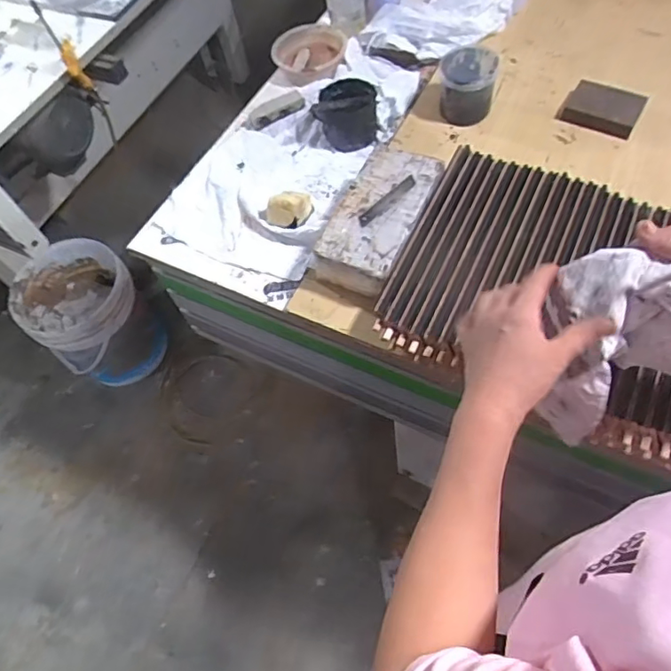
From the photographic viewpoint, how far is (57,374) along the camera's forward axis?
1728 millimetres

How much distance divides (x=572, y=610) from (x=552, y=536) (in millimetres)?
1184

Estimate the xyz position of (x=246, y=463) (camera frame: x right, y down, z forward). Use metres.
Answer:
(-0.247, 0.355, 1.534)

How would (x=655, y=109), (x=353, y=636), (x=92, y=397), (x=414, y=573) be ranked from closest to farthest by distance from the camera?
(x=414, y=573) < (x=655, y=109) < (x=353, y=636) < (x=92, y=397)

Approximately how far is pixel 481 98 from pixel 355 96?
0.186m

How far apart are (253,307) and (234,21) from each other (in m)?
1.666

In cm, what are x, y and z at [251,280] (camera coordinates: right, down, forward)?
(-11.6, -7.6, 76.8)

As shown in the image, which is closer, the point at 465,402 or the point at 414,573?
the point at 414,573

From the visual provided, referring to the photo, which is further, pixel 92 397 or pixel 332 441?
pixel 92 397

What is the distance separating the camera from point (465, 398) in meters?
0.444

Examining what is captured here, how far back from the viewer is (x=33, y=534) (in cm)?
152.1

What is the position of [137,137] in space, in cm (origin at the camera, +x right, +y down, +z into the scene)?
(-66.4, -66.4, 185.6)

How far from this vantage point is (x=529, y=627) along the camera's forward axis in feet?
1.059

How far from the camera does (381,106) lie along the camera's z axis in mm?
906

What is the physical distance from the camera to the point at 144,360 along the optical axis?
1.731 metres

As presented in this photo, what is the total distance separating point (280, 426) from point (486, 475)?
117.5cm

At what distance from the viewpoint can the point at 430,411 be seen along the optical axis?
2.636 ft

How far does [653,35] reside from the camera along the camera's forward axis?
0.907m

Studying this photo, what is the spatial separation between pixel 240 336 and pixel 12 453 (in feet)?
3.680

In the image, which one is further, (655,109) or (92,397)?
(92,397)

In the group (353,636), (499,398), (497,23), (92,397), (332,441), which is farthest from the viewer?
(92,397)

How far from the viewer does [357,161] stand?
2.839 ft

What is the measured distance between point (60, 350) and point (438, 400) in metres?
1.151
